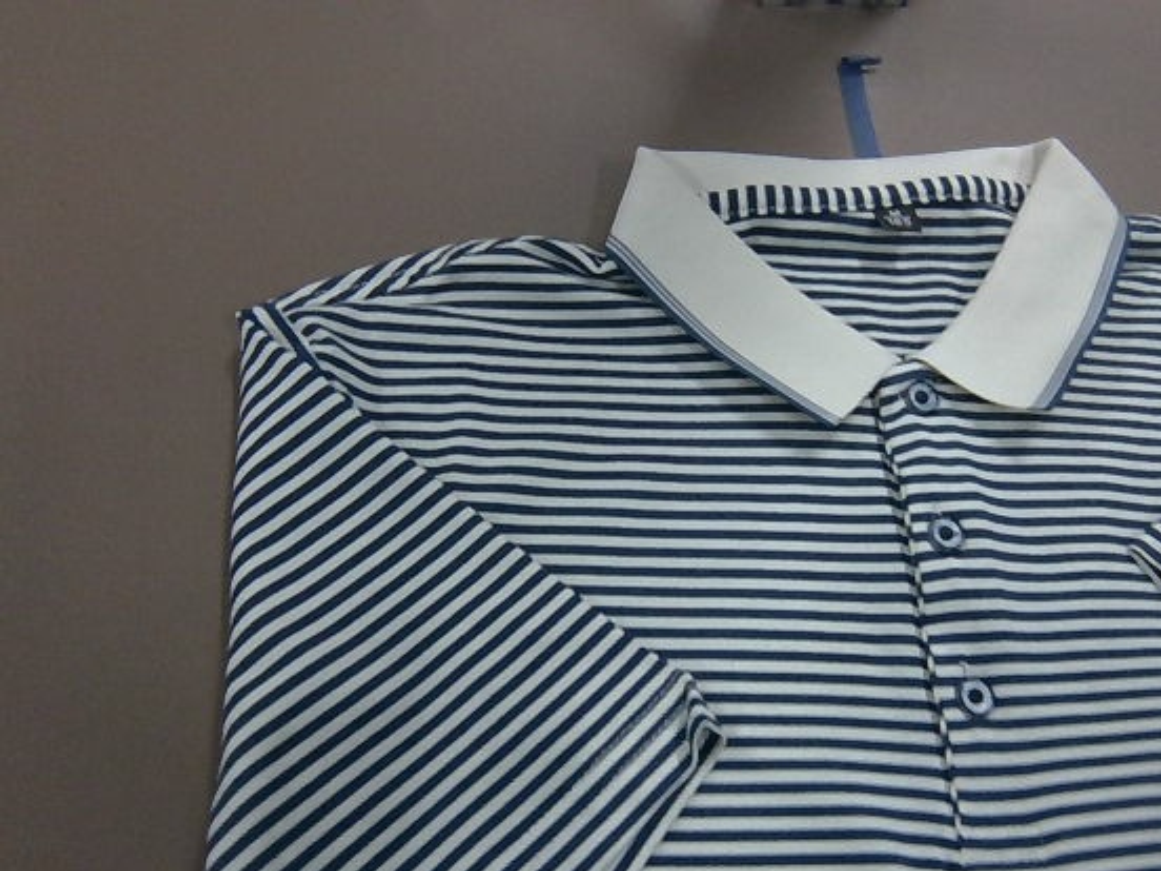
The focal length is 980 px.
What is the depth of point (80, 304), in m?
0.305
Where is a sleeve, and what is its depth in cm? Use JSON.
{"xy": [459, 758], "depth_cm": 26.3}
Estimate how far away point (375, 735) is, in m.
0.262
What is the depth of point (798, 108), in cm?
38.1
